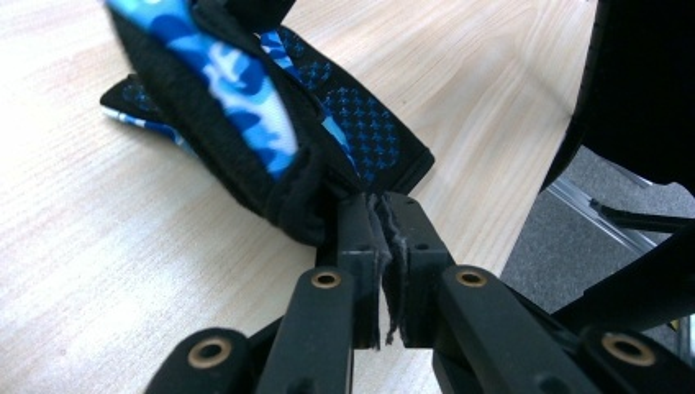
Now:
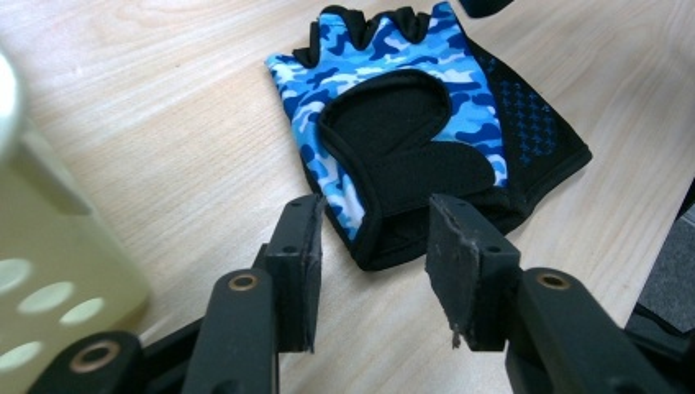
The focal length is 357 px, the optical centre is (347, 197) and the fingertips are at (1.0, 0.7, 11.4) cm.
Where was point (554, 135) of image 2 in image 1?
[397, 142]
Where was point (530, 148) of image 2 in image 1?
[373, 162]
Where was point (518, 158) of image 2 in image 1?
[363, 176]
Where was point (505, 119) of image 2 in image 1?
[345, 131]
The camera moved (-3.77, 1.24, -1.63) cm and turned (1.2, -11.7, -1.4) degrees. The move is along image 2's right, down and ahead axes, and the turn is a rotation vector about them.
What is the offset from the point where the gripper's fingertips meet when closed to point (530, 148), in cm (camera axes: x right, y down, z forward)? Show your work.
Same point in image 1: (373, 162)
Lens distortion: small
Corrected for the turn = (373, 162) rotated by (-1.2, 11.7, 1.4) degrees = (449, 170)
Disparity in x = 449 - 530 = -81 px
Pixels from centre = 449 - 347 = 102 px
Depth = (focal length * move right - pixels from centre * move ahead) / disparity = (357 * (-3.77) - 102 * (-1.63)) / (-81) = (-1345.89 - (-166.26)) / (-81) = -1179.63 / (-81) = 14.6 cm
Right of the camera = (x - centre x) * depth / focal length = (530 - 347) * 14.6 / 357 = 7.5 cm
Down from the camera = (y - centre y) * depth / focal length = (148 - 197) * 14.6 / 357 = -2.0 cm
From the fingertips = (right, down, depth) - fingertips = (7.5, -2.0, 14.6) - (1.0, 0.7, 11.4) = (6.5, -2.7, 3.2) cm
Between the fingers? no
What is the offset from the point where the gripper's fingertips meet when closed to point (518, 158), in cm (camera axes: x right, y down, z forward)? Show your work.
Same point in image 1: (363, 176)
Lens distortion: small
Corrected for the turn = (363, 176) rotated by (-1.2, 11.7, 1.4) degrees = (438, 184)
Disparity in x = 438 - 518 = -80 px
Pixels from centre = 438 - 347 = 91 px
Depth = (focal length * move right - pixels from centre * move ahead) / disparity = (357 * (-3.77) - 91 * (-1.63)) / (-80) = (-1345.89 - (-148.33)) / (-80) = -1197.56 / (-80) = 15.0 cm
Right of the camera = (x - centre x) * depth / focal length = (518 - 347) * 15.0 / 357 = 7.2 cm
Down from the camera = (y - centre y) * depth / focal length = (158 - 197) * 15.0 / 357 = -1.6 cm
From the fingertips = (right, down, depth) - fingertips = (7.2, -1.6, 15.0) - (1.0, 0.7, 11.4) = (6.2, -2.3, 3.6) cm
Between the fingers? no
